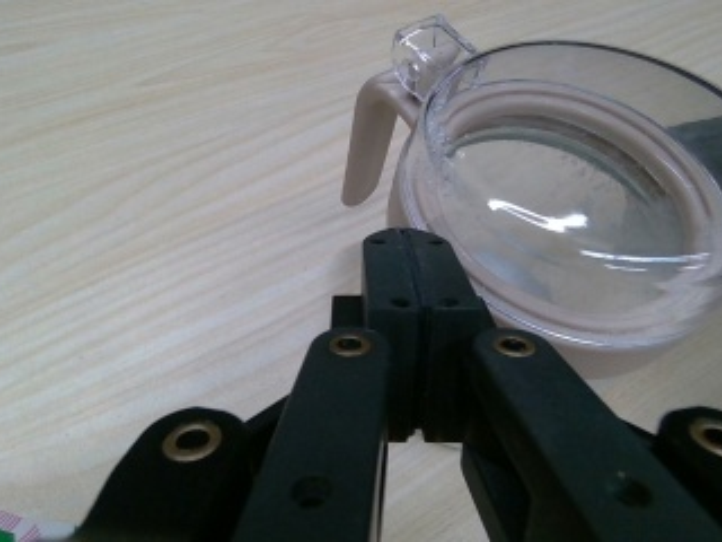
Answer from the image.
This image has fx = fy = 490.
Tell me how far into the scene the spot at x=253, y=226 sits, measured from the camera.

roughly 21.5 cm

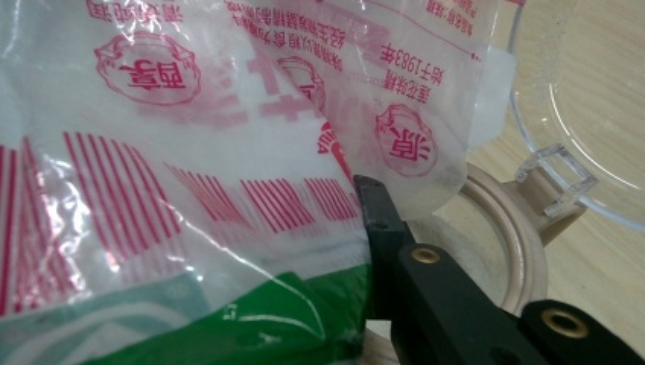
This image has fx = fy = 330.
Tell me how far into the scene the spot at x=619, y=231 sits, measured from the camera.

roughly 19.1 cm

